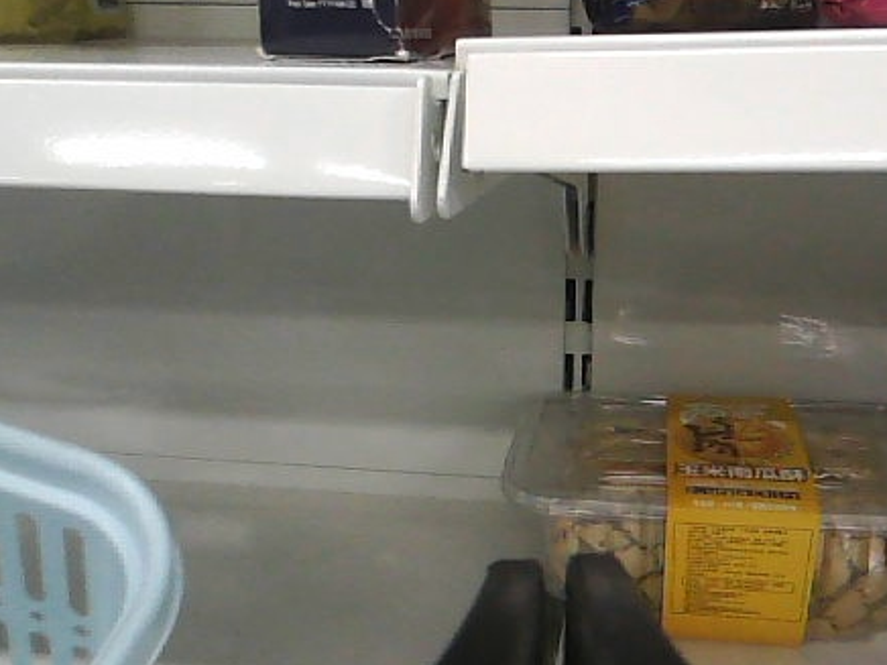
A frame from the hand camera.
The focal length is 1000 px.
can u tell if the basket @ <41, 584> is left or right of gripper Left.
By how much should the gripper move forward to bring its tips level with the basket @ <41, 584>? 8.8in.
